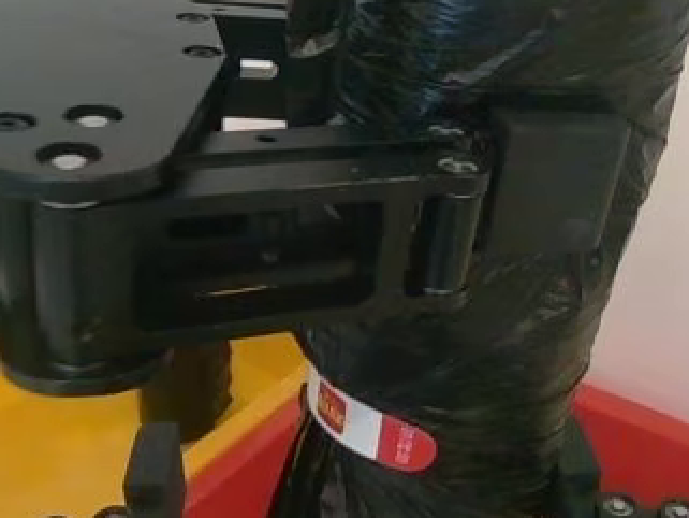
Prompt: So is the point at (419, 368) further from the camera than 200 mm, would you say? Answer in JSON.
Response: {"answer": false}

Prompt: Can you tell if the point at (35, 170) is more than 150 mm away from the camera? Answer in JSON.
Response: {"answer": false}

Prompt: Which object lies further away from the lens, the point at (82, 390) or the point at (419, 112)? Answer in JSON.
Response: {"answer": "point at (419, 112)"}

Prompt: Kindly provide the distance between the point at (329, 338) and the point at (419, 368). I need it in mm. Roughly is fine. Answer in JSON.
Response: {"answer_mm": 16}

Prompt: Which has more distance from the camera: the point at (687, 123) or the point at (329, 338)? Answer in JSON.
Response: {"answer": "point at (687, 123)"}

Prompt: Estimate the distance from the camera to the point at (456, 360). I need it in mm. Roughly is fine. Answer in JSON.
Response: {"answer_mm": 130}

